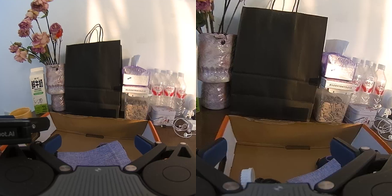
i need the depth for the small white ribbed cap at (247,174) 21.5cm
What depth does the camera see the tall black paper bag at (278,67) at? 45.9cm
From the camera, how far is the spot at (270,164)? 30.0cm
